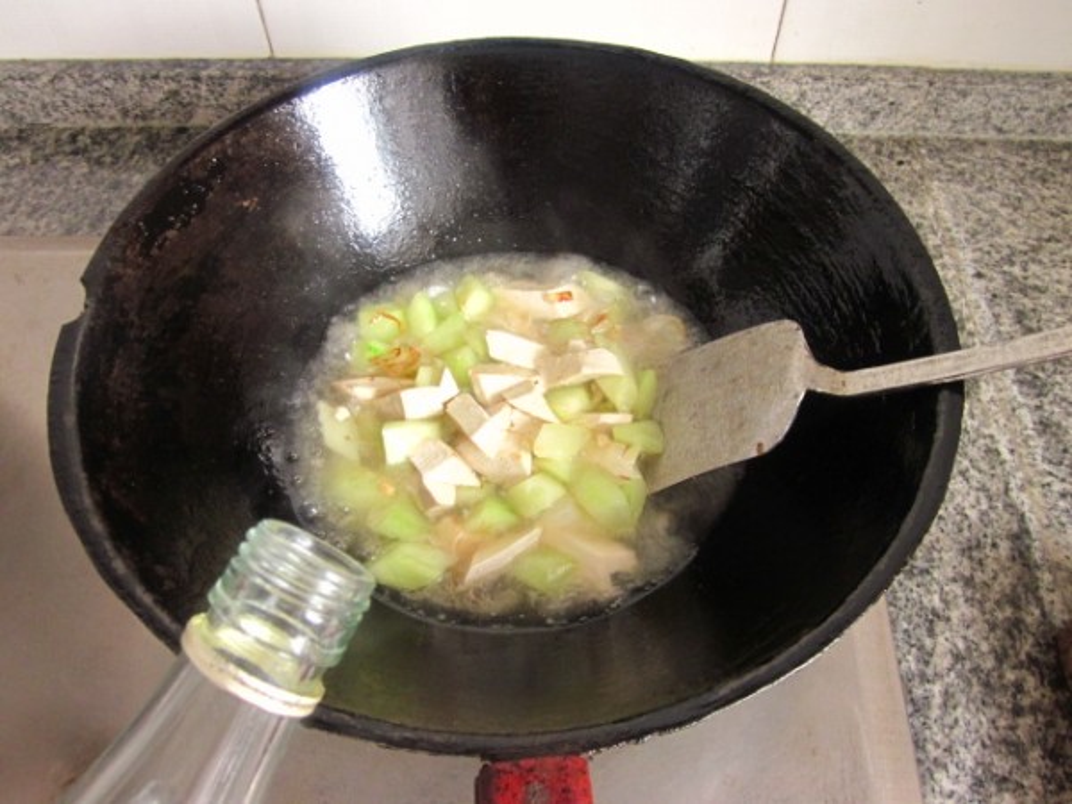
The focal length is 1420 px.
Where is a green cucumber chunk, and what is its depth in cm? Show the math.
Position in the image: (603, 499)
Opposite edges: (577, 469), (629, 531)
Apparent size = √((629 − 577)² + (531 − 469)²) = 81 px
Real size ≈ 3.2 cm
Distance = focal length × real size / apparent size = 1420 × 3.2 / 81 = 56.1 cm
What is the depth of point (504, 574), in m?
0.540
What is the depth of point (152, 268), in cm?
50.5
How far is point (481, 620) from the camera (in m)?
0.530
